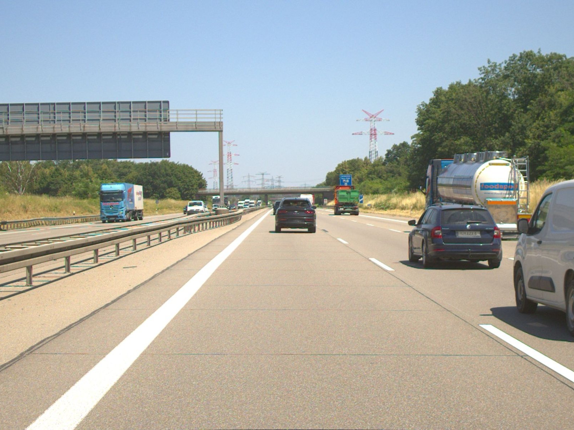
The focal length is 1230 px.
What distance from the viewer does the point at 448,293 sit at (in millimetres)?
20704

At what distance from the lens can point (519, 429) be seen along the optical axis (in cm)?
831

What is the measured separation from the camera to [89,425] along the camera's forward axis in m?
8.41

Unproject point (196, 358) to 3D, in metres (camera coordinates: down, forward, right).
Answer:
(1.37, 11.88, -0.87)

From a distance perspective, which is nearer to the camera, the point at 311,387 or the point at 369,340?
the point at 311,387

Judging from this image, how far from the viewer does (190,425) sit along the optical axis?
27.7ft

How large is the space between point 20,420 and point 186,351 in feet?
12.8

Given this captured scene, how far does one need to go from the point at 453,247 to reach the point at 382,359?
47.6 ft

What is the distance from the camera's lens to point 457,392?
9.91 metres

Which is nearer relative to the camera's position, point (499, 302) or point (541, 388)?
point (541, 388)

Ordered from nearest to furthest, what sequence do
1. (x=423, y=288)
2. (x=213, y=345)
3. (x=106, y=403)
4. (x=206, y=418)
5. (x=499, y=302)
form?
(x=206, y=418), (x=106, y=403), (x=213, y=345), (x=499, y=302), (x=423, y=288)

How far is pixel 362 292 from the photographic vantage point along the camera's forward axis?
20725 mm

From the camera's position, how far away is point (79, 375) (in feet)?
35.3

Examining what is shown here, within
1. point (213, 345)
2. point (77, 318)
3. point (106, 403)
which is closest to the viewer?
point (106, 403)

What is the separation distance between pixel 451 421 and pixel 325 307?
922cm

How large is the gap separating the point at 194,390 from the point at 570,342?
5248mm

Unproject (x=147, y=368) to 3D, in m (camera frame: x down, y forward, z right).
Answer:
(1.39, 11.21, -1.27)

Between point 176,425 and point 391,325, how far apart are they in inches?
278

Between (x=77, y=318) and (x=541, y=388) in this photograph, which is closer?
(x=541, y=388)

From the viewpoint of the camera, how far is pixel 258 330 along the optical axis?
1446 cm

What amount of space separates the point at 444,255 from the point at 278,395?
685 inches

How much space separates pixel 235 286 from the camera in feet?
72.0

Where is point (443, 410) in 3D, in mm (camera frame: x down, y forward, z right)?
(1437, 9114, 1164)
